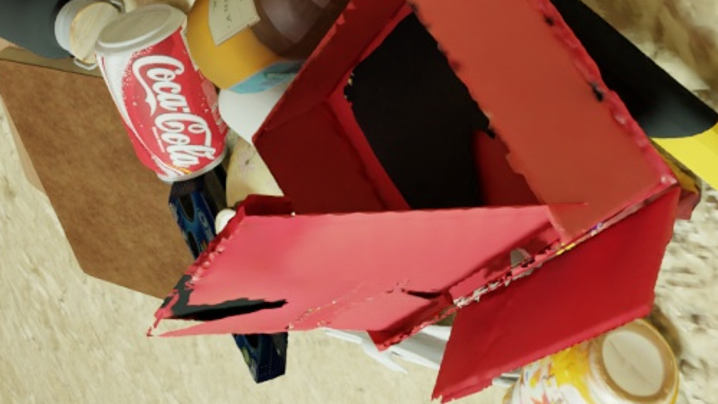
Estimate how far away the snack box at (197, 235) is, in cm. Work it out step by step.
Endpoints: (194, 178), (267, 382)
Actual span ≈ 14.8 cm
Span in pixels = √((267 − 194)² + (382 − 178)²) = 217 px
Focal length ≈ 1320 px
Depth = focal length × actual span ÷ span in pixels = 1320 × 14.8 ÷ 217 = 90.0 cm
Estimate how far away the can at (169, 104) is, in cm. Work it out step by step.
Endpoints: (130, 10), (197, 177)
Actual span ≈ 11.7 cm
Span in pixels = √((197 − 130)² + (177 − 10)²) = 180 px
Depth = focal length × actual span ÷ span in pixels = 1320 × 11.7 ÷ 180 = 85.8 cm
